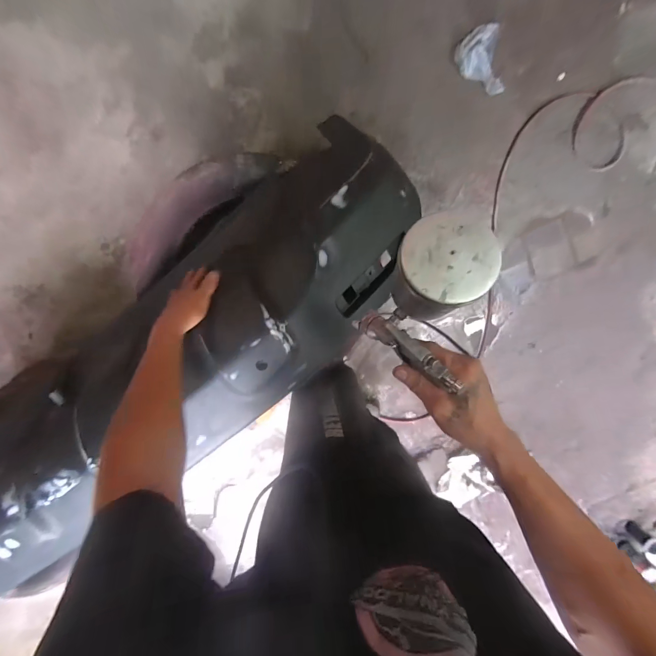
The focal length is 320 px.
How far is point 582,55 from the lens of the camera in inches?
42.76

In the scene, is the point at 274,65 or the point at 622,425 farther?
the point at 622,425

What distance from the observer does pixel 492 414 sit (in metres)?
0.344

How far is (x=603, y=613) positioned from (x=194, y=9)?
5.402 ft

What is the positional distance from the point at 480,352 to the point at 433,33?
1.140m

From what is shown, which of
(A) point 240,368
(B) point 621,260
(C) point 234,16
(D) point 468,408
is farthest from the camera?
(B) point 621,260

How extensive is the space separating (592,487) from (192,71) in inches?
86.80

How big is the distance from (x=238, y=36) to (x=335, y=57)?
31.8cm

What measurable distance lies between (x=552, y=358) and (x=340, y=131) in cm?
117.2

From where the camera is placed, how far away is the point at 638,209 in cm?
122.8

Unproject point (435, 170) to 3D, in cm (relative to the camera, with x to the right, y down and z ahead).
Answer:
(40.1, -58.9, 120.1)

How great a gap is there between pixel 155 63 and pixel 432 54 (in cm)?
94.1

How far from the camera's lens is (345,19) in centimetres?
103.2

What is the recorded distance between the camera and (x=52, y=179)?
1145 millimetres

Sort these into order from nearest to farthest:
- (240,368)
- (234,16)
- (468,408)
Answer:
(468,408) < (240,368) < (234,16)

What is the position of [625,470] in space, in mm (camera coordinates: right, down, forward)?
(1244, 596, 1350)

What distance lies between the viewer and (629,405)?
51.53 inches

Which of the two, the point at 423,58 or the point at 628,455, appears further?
the point at 628,455

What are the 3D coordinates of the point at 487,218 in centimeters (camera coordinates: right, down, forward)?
(58.8, -40.2, 118.7)

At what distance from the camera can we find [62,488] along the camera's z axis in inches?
22.25

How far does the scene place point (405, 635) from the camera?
0.631ft

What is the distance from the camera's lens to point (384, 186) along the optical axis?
57.9 centimetres

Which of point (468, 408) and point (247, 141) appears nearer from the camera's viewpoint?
point (468, 408)
